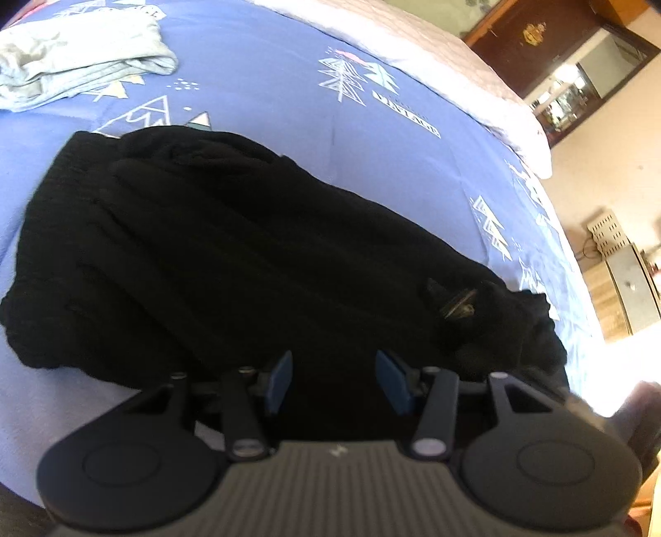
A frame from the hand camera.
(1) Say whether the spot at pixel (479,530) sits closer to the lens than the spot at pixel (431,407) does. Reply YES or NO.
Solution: YES
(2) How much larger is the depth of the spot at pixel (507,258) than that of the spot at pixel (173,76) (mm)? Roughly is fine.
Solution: 188 millimeters
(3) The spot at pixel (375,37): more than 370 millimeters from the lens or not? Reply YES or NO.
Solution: YES
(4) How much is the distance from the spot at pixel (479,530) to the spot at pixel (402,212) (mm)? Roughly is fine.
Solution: 341 millimeters
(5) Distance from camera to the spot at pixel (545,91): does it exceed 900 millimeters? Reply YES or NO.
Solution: YES
